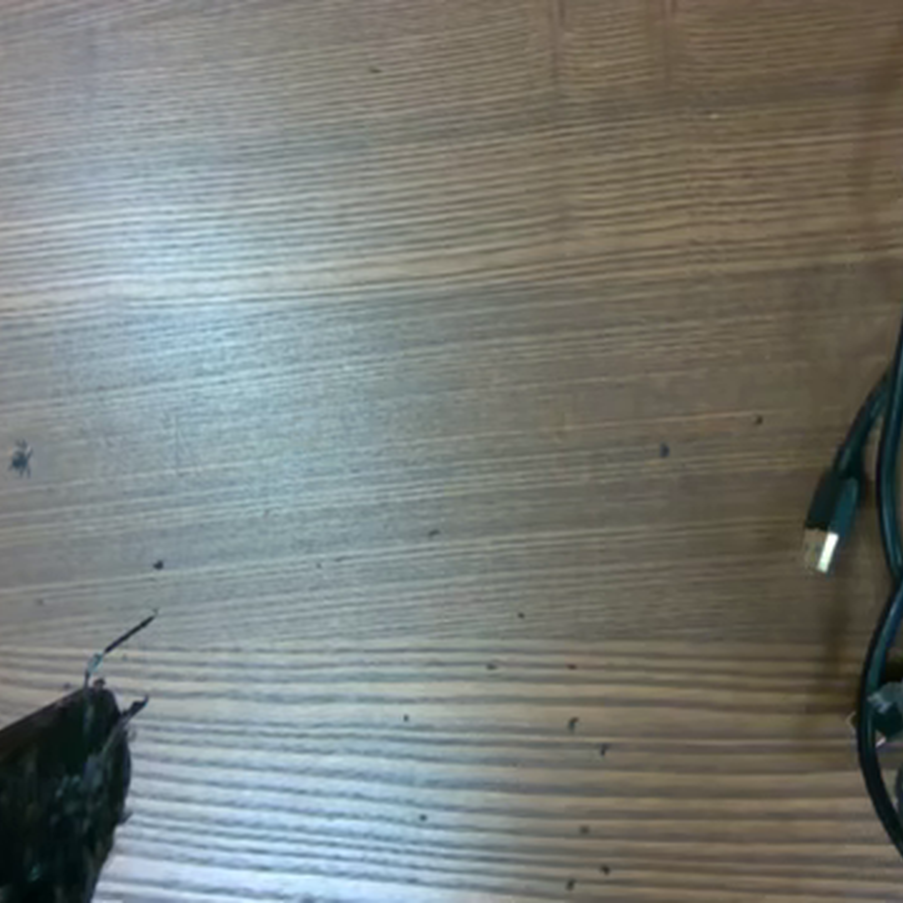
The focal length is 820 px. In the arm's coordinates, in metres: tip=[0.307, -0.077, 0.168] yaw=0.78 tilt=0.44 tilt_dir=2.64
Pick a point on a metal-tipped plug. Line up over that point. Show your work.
Metal-tipped plug: at (823, 538)
Spot straight below the gripper: (595, 537)
Error right in the image ≈ 0.072 m
Error up in the image ≈ 0.002 m
Image right, in the arm's axes = (cos(yaw), sin(yaw)) = (cos(0.78), sin(0.78)) = (0.711, 0.703)
Image up, in the arm's axes = (-sin(yaw), cos(yaw)) = (-0.703, 0.711)
Move = error right × image right + error up × image up = 0.072 × (0.711, 0.703) + 0.002 × (-0.703, 0.711) = (0.050, 0.052) m
New position = tip + move = (0.307, -0.077) + (0.050, 0.052) = (0.357, -0.025) m
Length of the move = √(0.050² + 0.052²) = 0.072 m
Lined up already (within 0.02 m)? 0.072 ≥ 0.02, so no
